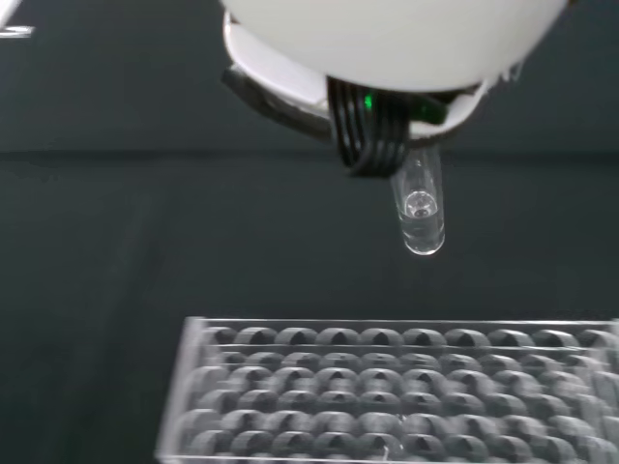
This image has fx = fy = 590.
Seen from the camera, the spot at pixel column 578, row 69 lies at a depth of 55.3 centimetres.
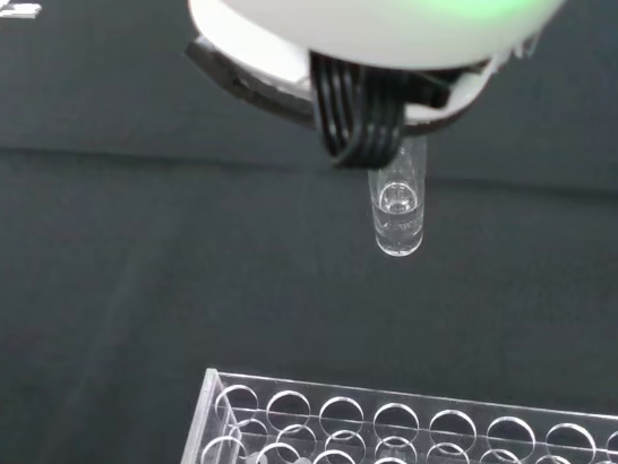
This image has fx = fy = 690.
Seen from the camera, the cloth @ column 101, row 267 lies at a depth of 46.0 centimetres.
